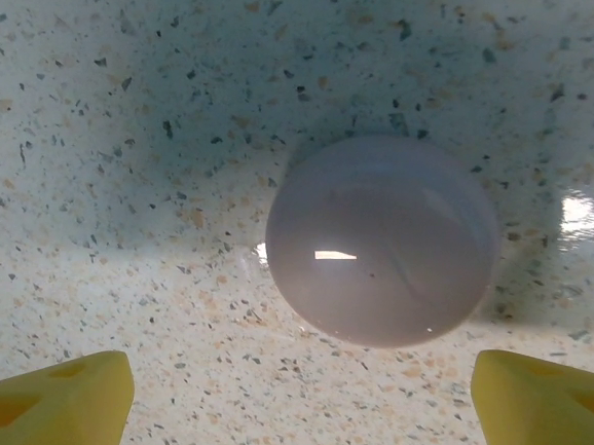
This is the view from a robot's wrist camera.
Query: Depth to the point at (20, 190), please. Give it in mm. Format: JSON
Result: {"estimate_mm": 119}
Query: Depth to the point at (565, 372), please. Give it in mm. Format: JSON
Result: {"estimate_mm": 77}
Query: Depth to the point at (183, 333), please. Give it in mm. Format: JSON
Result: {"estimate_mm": 130}
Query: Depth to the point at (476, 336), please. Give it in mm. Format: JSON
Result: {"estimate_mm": 106}
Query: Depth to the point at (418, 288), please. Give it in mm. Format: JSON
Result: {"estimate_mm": 93}
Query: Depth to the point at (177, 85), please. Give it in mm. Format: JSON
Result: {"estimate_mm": 94}
